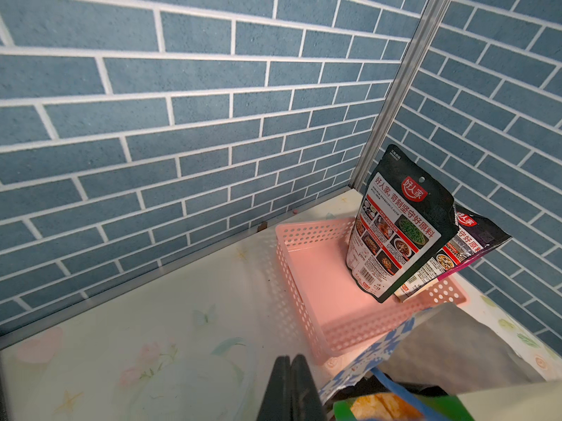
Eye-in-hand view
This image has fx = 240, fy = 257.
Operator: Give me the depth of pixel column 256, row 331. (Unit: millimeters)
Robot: 413 mm
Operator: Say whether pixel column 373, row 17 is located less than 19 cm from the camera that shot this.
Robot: no
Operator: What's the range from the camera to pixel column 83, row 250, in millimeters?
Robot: 356 mm
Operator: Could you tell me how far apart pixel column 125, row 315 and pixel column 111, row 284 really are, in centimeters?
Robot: 6.2 cm
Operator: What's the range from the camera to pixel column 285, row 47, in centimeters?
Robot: 36.7 cm
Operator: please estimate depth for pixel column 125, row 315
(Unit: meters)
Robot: 0.399 m
